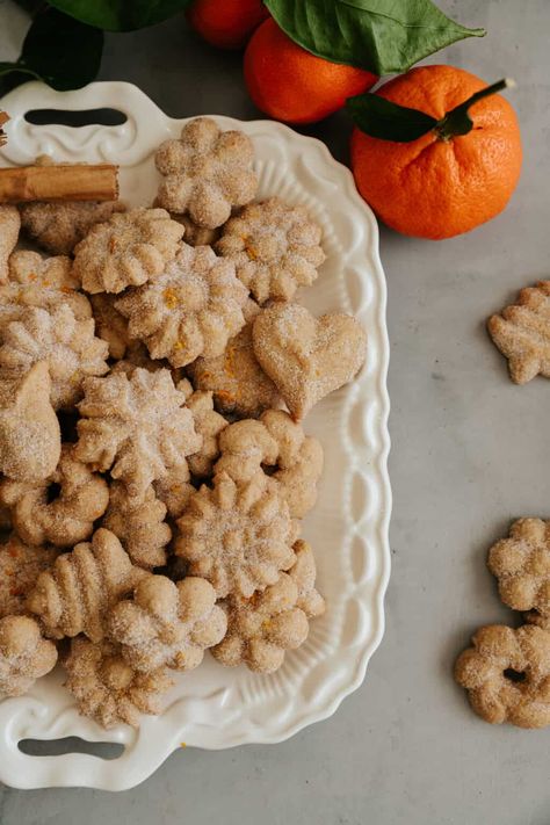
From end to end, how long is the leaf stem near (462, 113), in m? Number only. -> 0.034
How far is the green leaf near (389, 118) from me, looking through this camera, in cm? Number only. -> 45.0
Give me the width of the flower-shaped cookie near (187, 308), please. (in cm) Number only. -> 4.4
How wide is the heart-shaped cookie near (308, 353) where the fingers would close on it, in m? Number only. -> 0.042
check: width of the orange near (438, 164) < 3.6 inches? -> yes
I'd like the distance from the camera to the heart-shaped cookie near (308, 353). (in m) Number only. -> 0.447
